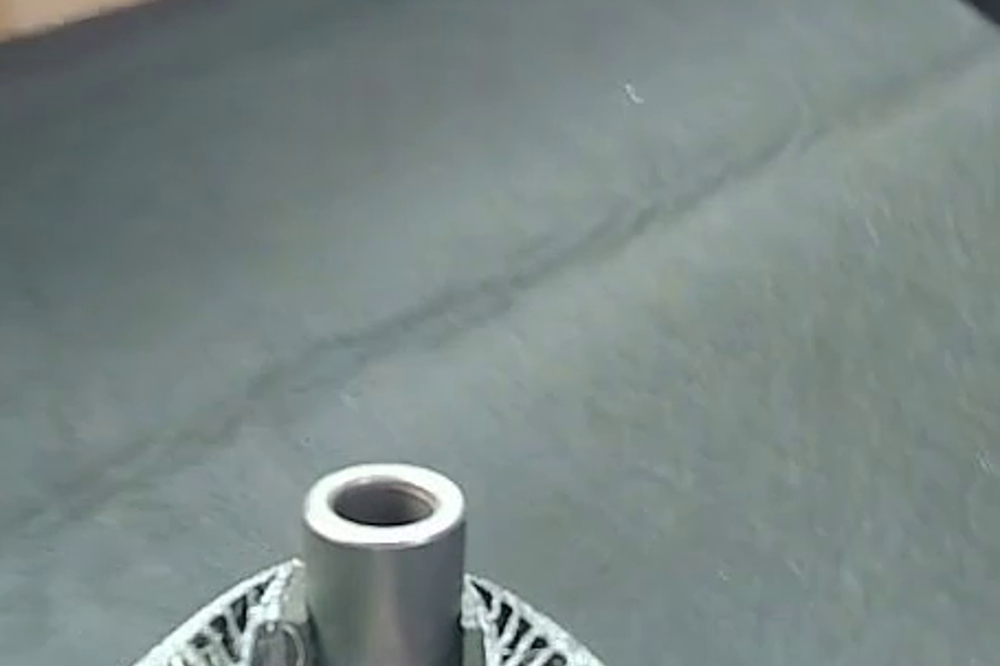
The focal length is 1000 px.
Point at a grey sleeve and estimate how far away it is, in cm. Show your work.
Pixel: (383, 647)
Opposite edges: (310, 627), (460, 627)
Size in pixels = 460 - 310 = 150 px
Real size ≈ 1.8 cm
Distance = focal length · real size / size in pixels = 1000 · 1.8 / 150 = 12.0 cm
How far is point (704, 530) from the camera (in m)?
0.29
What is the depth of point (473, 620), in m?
0.12
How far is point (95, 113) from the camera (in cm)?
35.9
